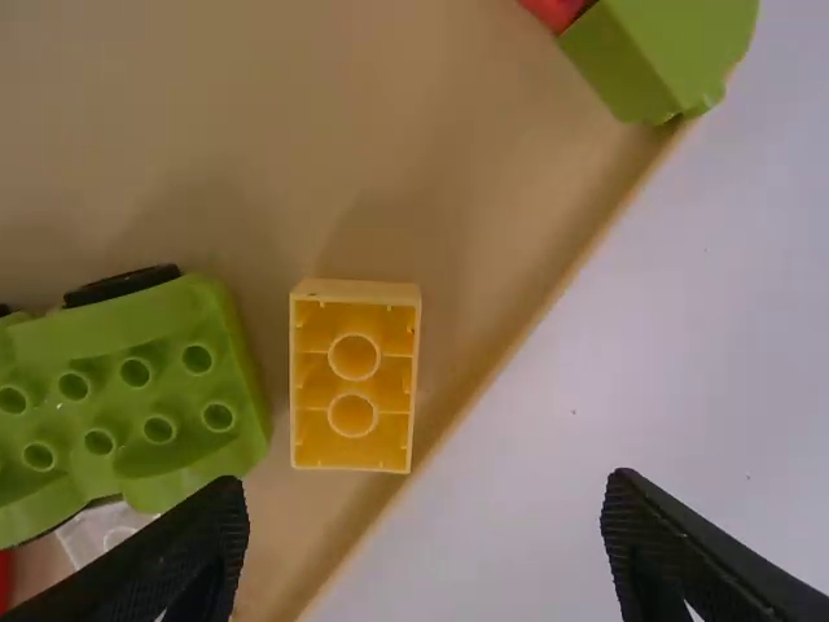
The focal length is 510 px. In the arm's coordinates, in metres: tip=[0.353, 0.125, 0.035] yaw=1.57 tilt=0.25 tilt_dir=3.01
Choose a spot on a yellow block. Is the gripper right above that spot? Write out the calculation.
Yellow block: at (352, 376)
Going straight down, the gripper lands at: (422, 411)
Offset right in the image ≈ -0.018 m
Offset up in the image ≈ 0.012 m
Image right, in the arm's axes = (cos(yaw), sin(yaw)) = (cos(1.57), sin(1.57)) = (0.001, 1.000)
Image up, in the arm's axes = (-sin(yaw), cos(yaw)) = (-1.000, 0.001)
Move = offset right · image right + offset up · image up = -0.018 · (0.001, 1.000) + 0.012 · (-1.000, 0.001) = (-0.012, -0.018) m
Goal = tip + move = (0.353, 0.125) + (-0.012, -0.018) = (0.341, 0.107) m
Length of the move = √((-0.012)² + (-0.018)²) = 0.022 m
Lined up (within 0.02 m)? 0.022 ≥ 0.02, so no
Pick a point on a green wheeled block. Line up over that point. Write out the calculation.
Green wheeled block: at (136, 390)
Going straight down, the gripper lands at: (422, 411)
Offset right in the image ≈ -0.073 m
Offset up in the image ≈ 0.009 m
Image right, in the arm's axes = (cos(yaw), sin(yaw)) = (cos(1.57), sin(1.57)) = (0.001, 1.000)
Image up, in the arm's axes = (-sin(yaw), cos(yaw)) = (-1.000, 0.001)
Move = offset right · image right + offset up · image up = -0.073 · (0.001, 1.000) + 0.009 · (-1.000, 0.001) = (-0.009, -0.073) m
Goal = tip + move = (0.353, 0.125) + (-0.009, -0.073) = (0.344, 0.052) m
Length of the move = √((-0.009)² + (-0.073)²) = 0.074 m
Lined up before the move (within 0.02 m)? 0.074 ≥ 0.02, so no
